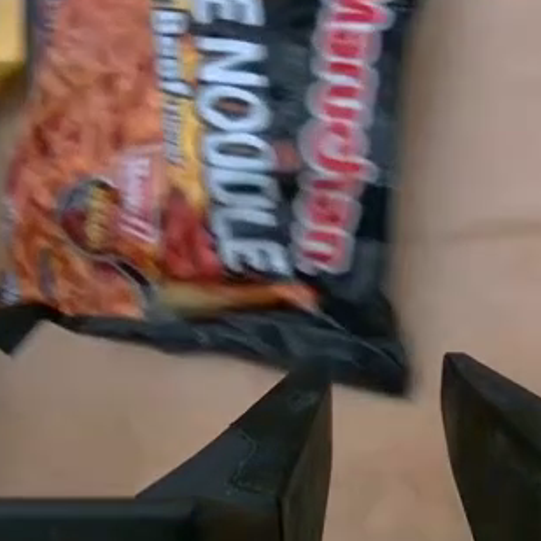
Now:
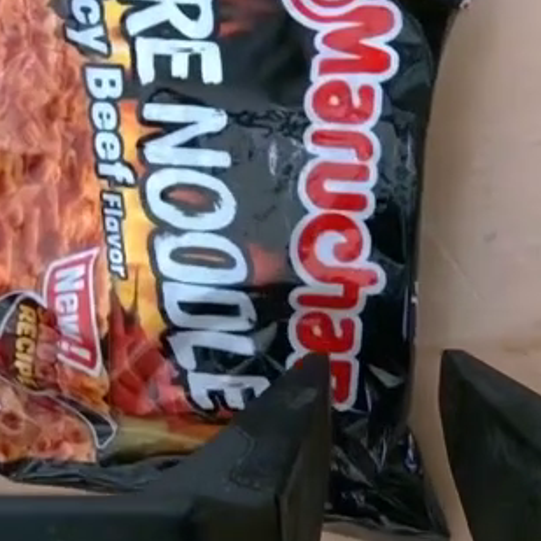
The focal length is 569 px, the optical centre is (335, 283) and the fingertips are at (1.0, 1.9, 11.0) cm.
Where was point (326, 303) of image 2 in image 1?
[332, 187]
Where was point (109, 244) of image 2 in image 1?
[168, 140]
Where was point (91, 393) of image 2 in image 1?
[147, 258]
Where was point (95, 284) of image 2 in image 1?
[156, 172]
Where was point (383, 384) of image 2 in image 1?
[370, 257]
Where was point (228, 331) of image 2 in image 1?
[257, 208]
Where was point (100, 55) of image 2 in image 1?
[166, 1]
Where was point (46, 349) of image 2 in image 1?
[113, 222]
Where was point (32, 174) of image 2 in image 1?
[109, 88]
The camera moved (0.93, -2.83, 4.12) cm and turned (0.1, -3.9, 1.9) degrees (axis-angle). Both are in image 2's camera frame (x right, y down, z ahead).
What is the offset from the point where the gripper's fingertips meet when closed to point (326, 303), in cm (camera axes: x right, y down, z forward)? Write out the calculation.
Match in image 1: (332, 187)
Lens distortion: small
With the camera's turn undone = (332, 187) rotated by (-0.1, 3.9, -1.9) degrees = (368, 187)
Shift in y = 187 − 303 = -116 px
Pixels from centre = 187 − 283 = -96 px
Depth = (focal length × move down − pixels from centre × move ahead) / shift = (569 × (-2.83) − (-96) × 4.12) / (-116) = (-1610.27 − (-395.52)) / (-116) = -1214.75 / (-116) = 10.5 cm
Right of the camera = (x − centre x) × depth / focal length = (326 − 335) × 10.5 / 569 = -0.2 cm
Down from the camera = (y − centre y) × depth / focal length = (303 − 283) × 10.5 / 569 = 0.4 cm
Offset = (right, down, depth) − fingertips = (-0.2, 0.4, 10.5) − (1.0, 1.9, 11.0) = (-1.2, -1.5, -0.5) cm
Between the fingers? maybe
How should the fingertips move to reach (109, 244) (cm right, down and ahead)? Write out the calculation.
Match in image 1: (168, 140)
Lens distortion: small
With the camera's turn undone = (168, 140) rotated by (-0.1, 3.9, -1.9) degrees = (205, 148)
Shift in x = 205 − 109 = 96 px
Pixels from centre = 205 − 335 = -130 px
Depth = (focal length × move right − pixels from centre × move ahead) / shift = (569 × 0.93 − (-130) × 4.12) / 96 = (529.17 − (-535.6)) / 96 = 1064.77 / 96 = 11.1 cm
Right of the camera = (x − centre x) × depth / focal length = (109 − 335) × 11.1 / 569 = -4.4 cm
Down from the camera = (y − centre y) × depth / focal length = (244 − 283) × 11.1 / 569 = -0.8 cm
Offset = (right, down, depth) − fingertips = (-4.4, -0.8, 11.1) − (1.0, 1.9, 11.0) = (-5.4, -2.7, 0.1) cm
Between the fingers? no
